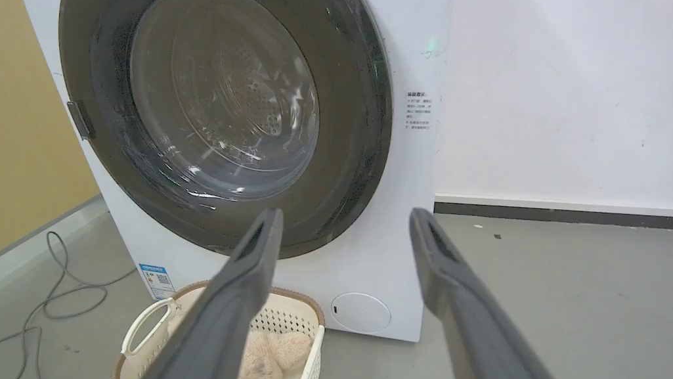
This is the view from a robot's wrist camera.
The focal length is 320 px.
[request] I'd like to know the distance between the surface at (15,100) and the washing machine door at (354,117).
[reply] Roughly 1123 mm.
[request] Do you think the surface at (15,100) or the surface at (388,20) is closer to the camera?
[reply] That would be the surface at (388,20).
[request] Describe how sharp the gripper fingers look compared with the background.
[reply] blurrier than the background
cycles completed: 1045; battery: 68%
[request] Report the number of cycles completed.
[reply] 1045 cycles
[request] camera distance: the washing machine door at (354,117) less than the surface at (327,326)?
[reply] yes
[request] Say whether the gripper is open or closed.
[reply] open
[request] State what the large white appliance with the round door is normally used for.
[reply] washing clothes
